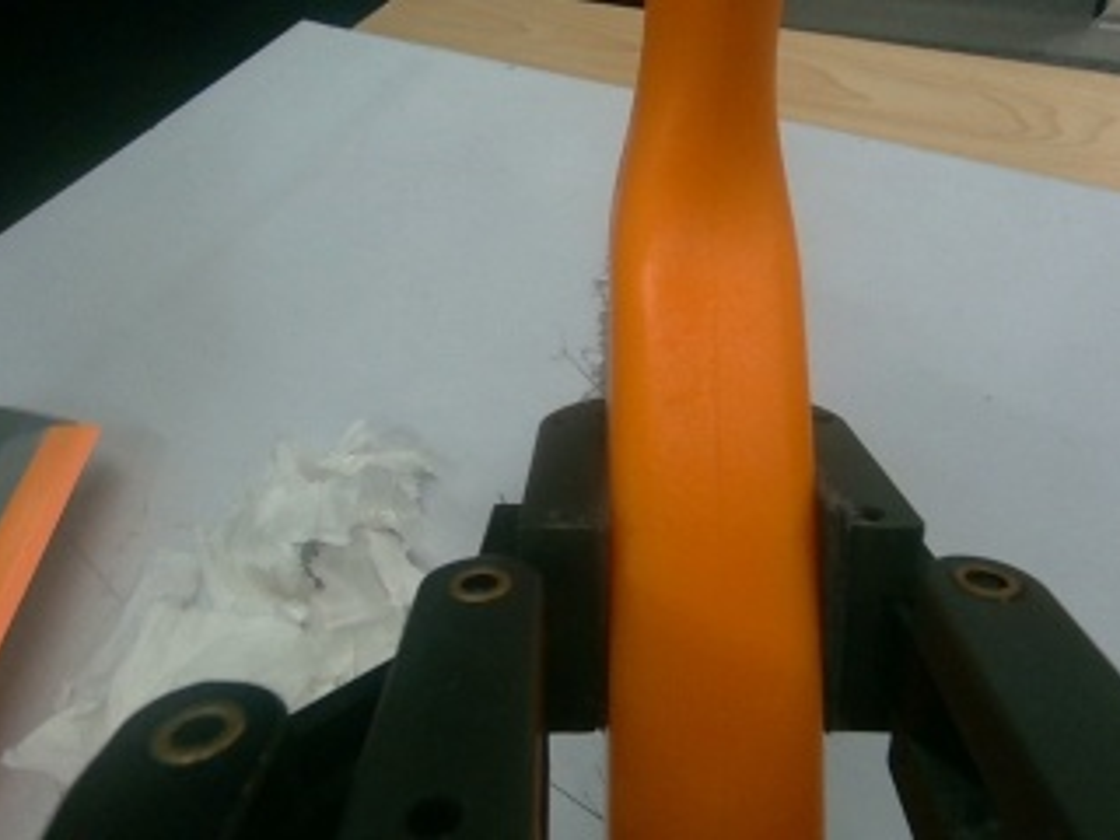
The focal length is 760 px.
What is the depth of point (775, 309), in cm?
8.9
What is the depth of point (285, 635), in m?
0.19
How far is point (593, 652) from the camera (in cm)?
7.9
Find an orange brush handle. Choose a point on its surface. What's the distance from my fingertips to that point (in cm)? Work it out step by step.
Where the fingertips would meet: at (677, 477), depth ≈ 11.2 cm
Orange brush handle: at (715, 631), depth ≈ 7.8 cm
Forward = object depth - fingertip depth = 7.8 - 11.2 = -3.4 cm
Right of the fingertips ≈ 0.1 cm
Down from the fingertips ≈ 1.3 cm
Total distance = √(forward² + right² + down²) = √((-3.4)² + 0.1² + 1.3²) = 3.6 cm
